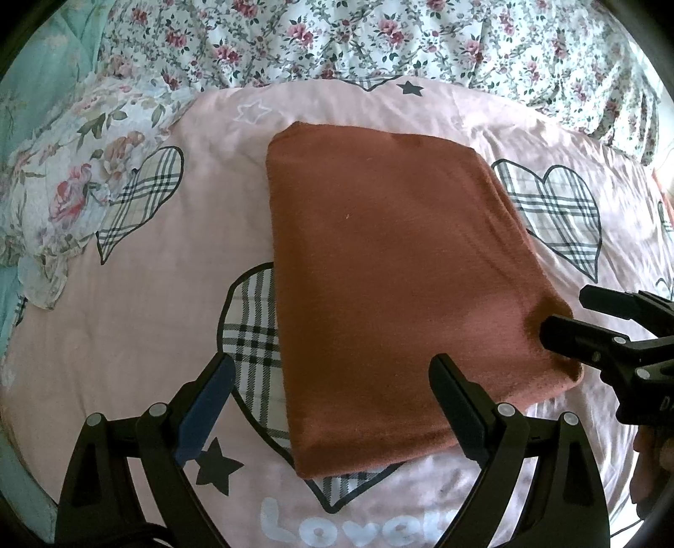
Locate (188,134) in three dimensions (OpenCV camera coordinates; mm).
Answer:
(-214, -221, 298)

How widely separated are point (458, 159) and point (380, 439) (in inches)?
10.29

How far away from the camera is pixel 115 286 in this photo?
225mm

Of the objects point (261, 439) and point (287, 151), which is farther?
point (287, 151)

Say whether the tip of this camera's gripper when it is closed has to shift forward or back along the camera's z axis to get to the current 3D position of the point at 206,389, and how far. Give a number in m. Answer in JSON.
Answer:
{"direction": "back", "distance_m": 0.050}

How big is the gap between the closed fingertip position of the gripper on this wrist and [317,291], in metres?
0.050

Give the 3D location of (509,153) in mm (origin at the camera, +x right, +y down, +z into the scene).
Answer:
(261, -190, 280)

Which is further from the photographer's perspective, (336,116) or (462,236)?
(336,116)

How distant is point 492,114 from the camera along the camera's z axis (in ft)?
1.015

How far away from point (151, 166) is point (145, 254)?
16.1cm

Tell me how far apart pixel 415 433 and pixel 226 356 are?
123 mm

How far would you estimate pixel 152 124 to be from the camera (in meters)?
0.305

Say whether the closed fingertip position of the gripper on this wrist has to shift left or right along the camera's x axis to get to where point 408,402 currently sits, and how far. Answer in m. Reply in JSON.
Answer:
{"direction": "right", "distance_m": 0.048}

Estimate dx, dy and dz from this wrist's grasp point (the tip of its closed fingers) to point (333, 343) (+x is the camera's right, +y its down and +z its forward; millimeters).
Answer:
(1, 3, 28)

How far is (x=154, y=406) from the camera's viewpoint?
0.065 m

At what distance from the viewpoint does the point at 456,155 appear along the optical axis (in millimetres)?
226

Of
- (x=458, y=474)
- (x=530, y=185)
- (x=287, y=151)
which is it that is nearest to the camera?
(x=458, y=474)

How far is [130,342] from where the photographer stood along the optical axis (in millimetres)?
195

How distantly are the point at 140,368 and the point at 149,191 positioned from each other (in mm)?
243

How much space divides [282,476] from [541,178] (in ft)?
1.517

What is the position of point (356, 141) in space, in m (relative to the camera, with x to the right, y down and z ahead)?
(0.025, -0.143, 0.236)

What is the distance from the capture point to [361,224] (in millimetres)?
189

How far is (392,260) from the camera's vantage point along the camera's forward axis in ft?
0.583

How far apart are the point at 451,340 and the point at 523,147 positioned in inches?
13.89

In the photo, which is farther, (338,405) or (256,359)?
(256,359)

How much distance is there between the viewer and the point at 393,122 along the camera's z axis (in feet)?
0.946

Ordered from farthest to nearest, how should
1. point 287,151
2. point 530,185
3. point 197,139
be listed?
point 197,139 → point 530,185 → point 287,151
